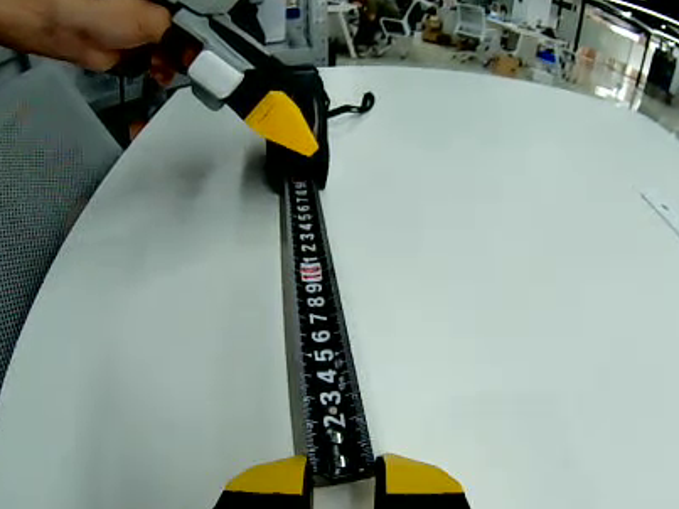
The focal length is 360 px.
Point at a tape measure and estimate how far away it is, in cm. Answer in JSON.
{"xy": [327, 403], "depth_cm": 12.6}
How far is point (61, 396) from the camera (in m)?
0.134
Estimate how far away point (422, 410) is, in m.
0.142
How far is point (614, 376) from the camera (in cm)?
14.7
